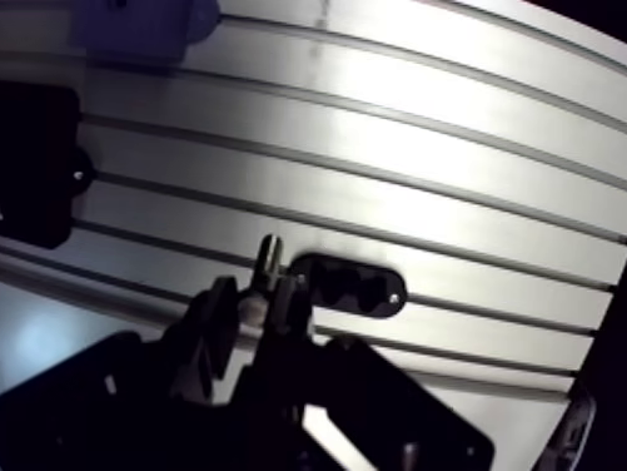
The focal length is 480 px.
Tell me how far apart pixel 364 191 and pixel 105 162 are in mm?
230

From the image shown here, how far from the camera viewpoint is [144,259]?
42.3 centimetres

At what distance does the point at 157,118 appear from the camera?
0.383 metres

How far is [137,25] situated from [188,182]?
145mm

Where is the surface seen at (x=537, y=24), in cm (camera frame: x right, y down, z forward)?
(18.1, -17.5, 33.6)

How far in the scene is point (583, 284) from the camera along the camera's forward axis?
0.406m

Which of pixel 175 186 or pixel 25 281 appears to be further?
pixel 25 281

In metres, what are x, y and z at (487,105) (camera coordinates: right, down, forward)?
(0.140, -0.106, 0.361)

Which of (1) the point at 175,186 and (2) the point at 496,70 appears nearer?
(2) the point at 496,70

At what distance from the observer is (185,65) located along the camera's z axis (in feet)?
1.207

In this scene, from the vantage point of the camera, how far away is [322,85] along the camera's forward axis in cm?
36.6

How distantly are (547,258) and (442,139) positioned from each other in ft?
0.482

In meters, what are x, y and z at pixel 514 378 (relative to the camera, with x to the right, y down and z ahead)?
(0.202, 0.144, 0.437)

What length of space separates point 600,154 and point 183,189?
0.368 meters

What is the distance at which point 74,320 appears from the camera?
43.4 centimetres

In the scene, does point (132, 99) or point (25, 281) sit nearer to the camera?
point (132, 99)

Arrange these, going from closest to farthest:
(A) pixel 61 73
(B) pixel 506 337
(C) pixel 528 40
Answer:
(C) pixel 528 40, (A) pixel 61 73, (B) pixel 506 337

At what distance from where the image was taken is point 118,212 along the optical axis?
41.1 cm

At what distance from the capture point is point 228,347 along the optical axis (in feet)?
0.525

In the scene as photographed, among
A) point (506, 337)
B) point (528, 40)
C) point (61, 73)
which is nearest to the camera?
point (528, 40)

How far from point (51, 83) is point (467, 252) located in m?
0.408

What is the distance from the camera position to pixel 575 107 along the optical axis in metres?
0.359

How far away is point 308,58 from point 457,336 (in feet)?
0.914
